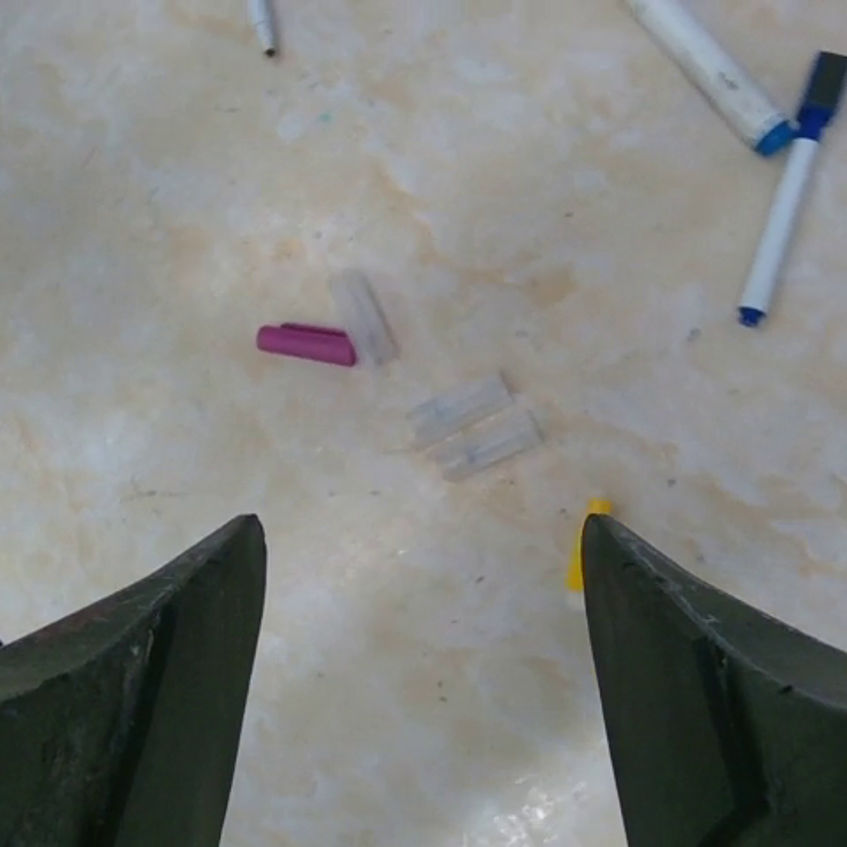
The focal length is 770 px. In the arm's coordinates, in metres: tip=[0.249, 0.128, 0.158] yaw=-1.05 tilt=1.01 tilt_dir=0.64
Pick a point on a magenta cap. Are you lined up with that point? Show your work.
Magenta cap: at (307, 343)
Where the gripper would land if lowered vertically: (501, 530)
Error right in the image ≈ -0.076 m
Error up in the image ≈ 0.074 m
Image right, in the arm's axes = (cos(yaw), sin(yaw)) = (cos(-1.05), sin(-1.05)) = (0.498, -0.867)
Image up, in the arm's axes = (-sin(yaw), cos(yaw)) = (0.867, 0.498)
Move = error right * image right + error up * image up = -0.076 * (0.498, -0.867) + 0.074 * (0.867, 0.498) = (0.026, 0.103) m
New position = tip + move = (0.249, 0.128) + (0.026, 0.103) = (0.275, 0.231) m
Length of the move = sqrt(0.026^2 + 0.103^2) = 0.106 m
Lined up (within 0.02 m)? 0.106 >= 0.02, so no
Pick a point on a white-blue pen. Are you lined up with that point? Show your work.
White-blue pen: at (779, 203)
Where the gripper would land if lowered vertically: (501, 530)
Error right in the image ≈ 0.105 m
Error up in the image ≈ 0.120 m
Image right, in the arm's axes = (cos(yaw), sin(yaw)) = (cos(-1.05), sin(-1.05)) = (0.498, -0.867)
Image up, in the arm's axes = (-sin(yaw), cos(yaw)) = (0.867, 0.498)
Move = error right * image right + error up * image up = 0.105 * (0.498, -0.867) + 0.120 * (0.867, 0.498) = (0.156, -0.031) m
New position = tip + move = (0.249, 0.128) + (0.156, -0.031) = (0.405, 0.097) m
Length of the move = sqrt(0.156^2 + (-0.031)^2) = 0.159 m
Lined up (within 0.02 m)? 0.159 >= 0.02, so no
